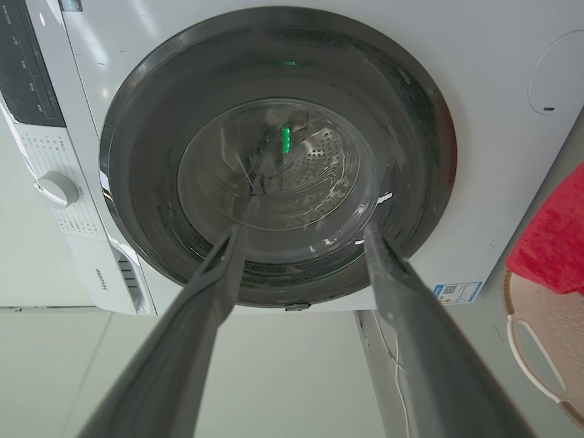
Input: How long would a straight line from pixel (155, 362) to pixel (104, 169) be in cm? Leave out the unit.
Output: 38.9
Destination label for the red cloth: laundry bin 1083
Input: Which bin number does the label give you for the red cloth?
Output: The label says the red cloth goes in laundry bin 1083.
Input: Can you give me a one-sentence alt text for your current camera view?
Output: Two gripper fingers reach toward the round door of a white front-loading washing machine, with a red cloth and a basket off to one side.
Input: what depth is the basket located at (582, 359) at
[cm] Leave out the unit.
Output: 38.9
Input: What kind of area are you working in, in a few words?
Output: A laundry area
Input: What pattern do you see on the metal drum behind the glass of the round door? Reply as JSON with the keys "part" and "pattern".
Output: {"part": "drum", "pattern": "small round holes"}
Input: Kindly provide the distance between the basket located at (582, 359) and pixel (207, 17). [cm] Leave out the unit.
Output: 65.6
